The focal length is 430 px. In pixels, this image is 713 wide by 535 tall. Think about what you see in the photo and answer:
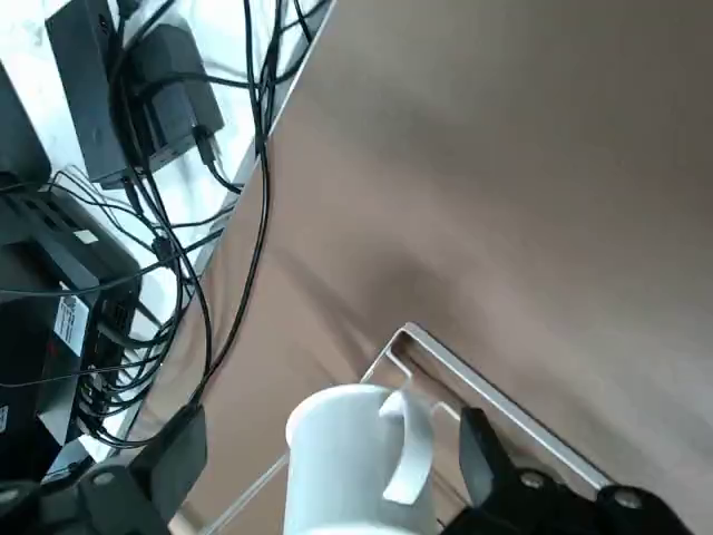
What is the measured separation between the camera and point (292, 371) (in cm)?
39.1

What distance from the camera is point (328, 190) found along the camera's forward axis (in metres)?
0.329

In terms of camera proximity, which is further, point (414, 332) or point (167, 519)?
point (414, 332)

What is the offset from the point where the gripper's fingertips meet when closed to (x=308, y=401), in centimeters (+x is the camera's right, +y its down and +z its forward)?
(-1.8, 1.5, 6.7)

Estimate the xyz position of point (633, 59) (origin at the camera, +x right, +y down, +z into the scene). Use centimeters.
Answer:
(14.2, -11.1, 22.1)

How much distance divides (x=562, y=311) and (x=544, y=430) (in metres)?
0.086

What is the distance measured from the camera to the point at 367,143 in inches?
12.01

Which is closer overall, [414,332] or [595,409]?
[595,409]

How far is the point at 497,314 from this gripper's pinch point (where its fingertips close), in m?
0.168

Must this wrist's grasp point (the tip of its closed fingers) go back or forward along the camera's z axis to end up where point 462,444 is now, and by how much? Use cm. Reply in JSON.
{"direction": "back", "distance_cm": 2.1}

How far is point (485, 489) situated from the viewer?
0.109 metres

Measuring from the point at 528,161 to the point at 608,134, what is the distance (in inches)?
1.69

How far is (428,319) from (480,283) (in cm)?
4.8

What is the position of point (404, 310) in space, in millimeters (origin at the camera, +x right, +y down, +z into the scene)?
(35, 27, 321)

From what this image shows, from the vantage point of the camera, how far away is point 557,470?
29.2cm

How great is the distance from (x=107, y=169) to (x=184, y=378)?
22.9cm

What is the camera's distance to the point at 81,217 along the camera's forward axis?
0.491 metres

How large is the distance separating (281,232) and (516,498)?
29.9 centimetres

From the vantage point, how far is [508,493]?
9.2 centimetres

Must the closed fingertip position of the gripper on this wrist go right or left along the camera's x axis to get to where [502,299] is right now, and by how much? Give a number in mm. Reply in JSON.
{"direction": "right", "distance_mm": 103}

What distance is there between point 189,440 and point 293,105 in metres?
0.266

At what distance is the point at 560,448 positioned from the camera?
0.942ft

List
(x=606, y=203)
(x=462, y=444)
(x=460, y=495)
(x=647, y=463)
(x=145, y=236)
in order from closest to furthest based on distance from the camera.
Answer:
1. (x=462, y=444)
2. (x=606, y=203)
3. (x=647, y=463)
4. (x=460, y=495)
5. (x=145, y=236)

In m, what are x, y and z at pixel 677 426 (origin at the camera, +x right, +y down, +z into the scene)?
(0.187, 0.089, 0.250)

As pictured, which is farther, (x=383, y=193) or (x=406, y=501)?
(x=383, y=193)

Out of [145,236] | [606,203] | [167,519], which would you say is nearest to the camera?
[167,519]

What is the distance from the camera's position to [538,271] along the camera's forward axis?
26.9 centimetres
